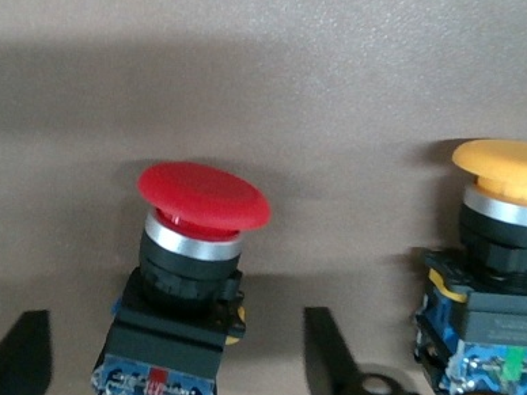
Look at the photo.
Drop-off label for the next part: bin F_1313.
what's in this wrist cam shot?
Two mushroom-head push buttons, one red and one yellow-orange, lie on a plain light surface with dark gripper fingers at the bottom edge.

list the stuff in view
red push button, yellow push button, dark gripper fingers

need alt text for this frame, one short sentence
Red and yellow mushroom push buttons on a plain surface, seen from a gripper camera.

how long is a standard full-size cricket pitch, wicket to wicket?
22 yards, about 20.12 m

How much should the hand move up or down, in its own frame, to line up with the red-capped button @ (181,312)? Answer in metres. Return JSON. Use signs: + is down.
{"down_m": -0.011}

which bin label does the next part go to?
F_1313

